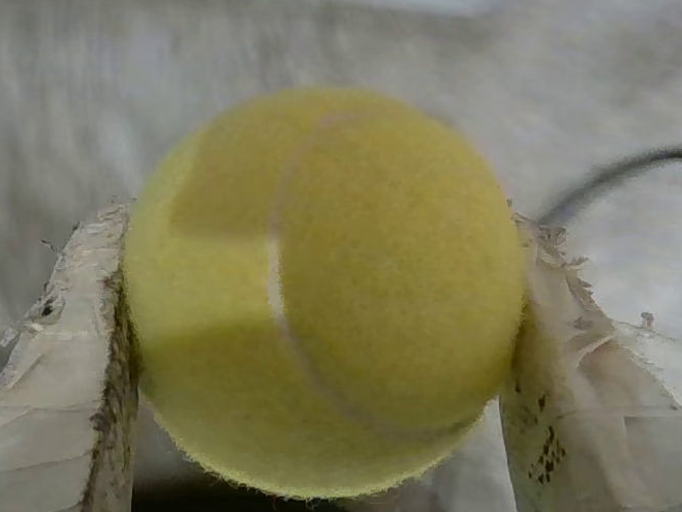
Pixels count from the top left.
depth from camera for the spot at [483, 500]
1) 30.4 centimetres
2) 64.5 centimetres
2

depth of the spot at [671, 256]
1) 19.1 centimetres
2) 52.3 centimetres
3) 37.4 centimetres
4) 26.7 centimetres
2

In the actual world, the spot at [118, 179] is how far from the spot at [629, 208]?
1) 22.9 centimetres
2) 15.0 centimetres
3) 34.9 centimetres
3

Of the spot at [104, 177] and the spot at [629, 208], is the latter farther from the camera?
1) Yes
2) No
1

Based on this photo, what's the distance between the spot at [483, 500] and the spot at [671, 256]?
1) 41.5 centimetres
2) 19.2 centimetres
3) 28.2 centimetres
4) 13.1 centimetres
3

